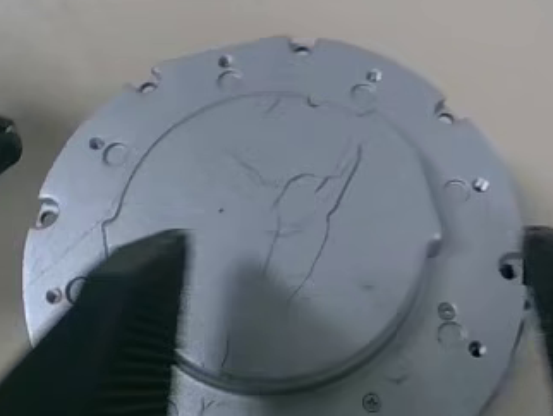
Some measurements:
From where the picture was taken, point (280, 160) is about 12.1 cm away.
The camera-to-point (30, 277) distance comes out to 12.3 cm.
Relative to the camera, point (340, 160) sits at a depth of 11.9 cm.
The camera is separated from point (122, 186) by 12.4 cm.
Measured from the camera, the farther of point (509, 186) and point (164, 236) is point (509, 186).
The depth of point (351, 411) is 11.2 cm.
